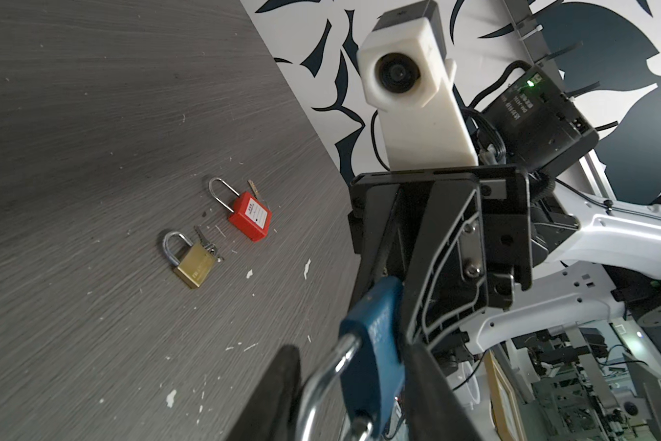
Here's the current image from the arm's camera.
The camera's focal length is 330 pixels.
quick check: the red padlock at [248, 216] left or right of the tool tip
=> Left, as far as I can tell.
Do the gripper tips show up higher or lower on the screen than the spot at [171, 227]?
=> In the image, the gripper tips appear lower than the spot at [171, 227].
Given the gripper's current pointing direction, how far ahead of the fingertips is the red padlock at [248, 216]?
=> About 27.0 cm, forward only.
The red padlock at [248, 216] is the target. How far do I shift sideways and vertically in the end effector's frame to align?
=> Move 11.6 cm left and 12.5 cm down.
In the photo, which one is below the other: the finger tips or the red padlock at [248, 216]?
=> The finger tips appear below the red padlock at [248, 216] in the photo.
